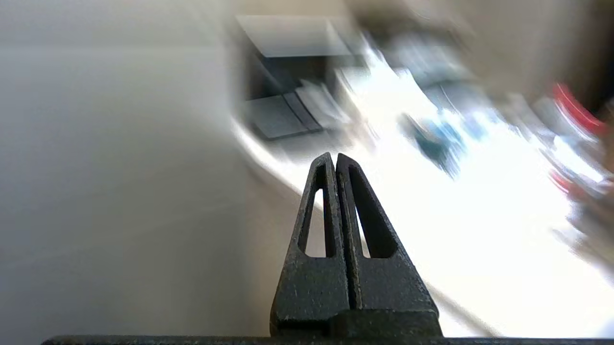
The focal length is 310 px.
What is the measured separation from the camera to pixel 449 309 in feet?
1.420

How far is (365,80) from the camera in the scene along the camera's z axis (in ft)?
3.668

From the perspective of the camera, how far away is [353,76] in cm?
109.7

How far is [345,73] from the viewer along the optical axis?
1.084 metres

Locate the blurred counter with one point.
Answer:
(479, 230)

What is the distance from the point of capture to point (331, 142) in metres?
0.787

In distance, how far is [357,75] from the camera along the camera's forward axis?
110.3cm
